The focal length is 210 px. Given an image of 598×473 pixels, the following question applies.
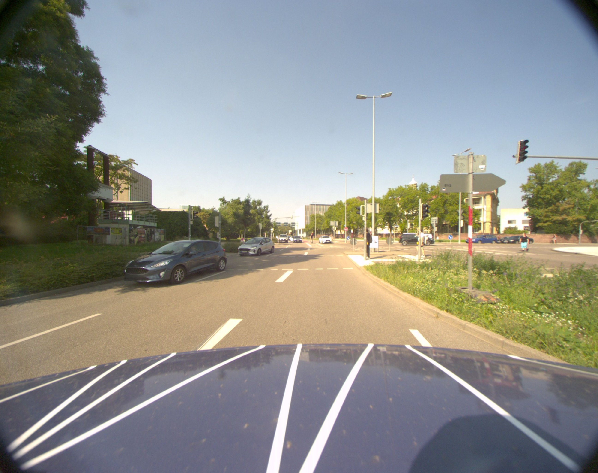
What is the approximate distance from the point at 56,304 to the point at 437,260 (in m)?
12.5

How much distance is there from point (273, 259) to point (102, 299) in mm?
9970

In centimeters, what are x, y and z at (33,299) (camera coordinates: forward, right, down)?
(564, -716, 164)

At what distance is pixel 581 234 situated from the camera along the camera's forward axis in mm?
53900

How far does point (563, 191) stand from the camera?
56.4m

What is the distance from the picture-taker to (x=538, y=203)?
60.7m

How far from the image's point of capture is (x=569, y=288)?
4.02m

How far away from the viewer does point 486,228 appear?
67.9 m

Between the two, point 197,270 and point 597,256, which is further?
point 597,256

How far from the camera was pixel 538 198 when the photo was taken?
61966 millimetres

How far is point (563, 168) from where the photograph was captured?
65199 mm

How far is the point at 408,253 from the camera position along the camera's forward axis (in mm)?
17693

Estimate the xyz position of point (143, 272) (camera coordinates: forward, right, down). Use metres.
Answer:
(6.40, -4.79, 1.01)

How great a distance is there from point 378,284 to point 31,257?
1865cm

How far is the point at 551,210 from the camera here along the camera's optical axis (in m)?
54.6

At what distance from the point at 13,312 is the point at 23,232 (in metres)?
23.4

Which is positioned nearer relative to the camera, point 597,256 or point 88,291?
point 88,291

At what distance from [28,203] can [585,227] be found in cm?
9381

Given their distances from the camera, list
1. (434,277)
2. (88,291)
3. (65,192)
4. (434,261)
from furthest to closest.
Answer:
(65,192) → (434,261) → (88,291) → (434,277)

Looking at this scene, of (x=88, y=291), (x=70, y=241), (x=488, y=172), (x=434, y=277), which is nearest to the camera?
(x=488, y=172)

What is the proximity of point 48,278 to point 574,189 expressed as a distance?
93777mm

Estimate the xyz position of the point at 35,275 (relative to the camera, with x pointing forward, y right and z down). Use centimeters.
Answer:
(604, -760, 104)

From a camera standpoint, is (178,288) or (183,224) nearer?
(178,288)
